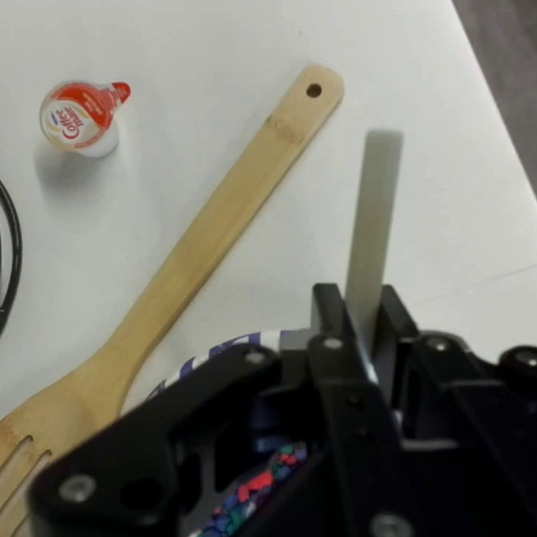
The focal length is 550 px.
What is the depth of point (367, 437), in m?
0.09
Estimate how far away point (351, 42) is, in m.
0.30
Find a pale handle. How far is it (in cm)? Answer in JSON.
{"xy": [377, 201], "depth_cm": 14.8}
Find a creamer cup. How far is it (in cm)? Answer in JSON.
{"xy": [81, 119], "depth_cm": 26.8}
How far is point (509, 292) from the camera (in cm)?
26.2
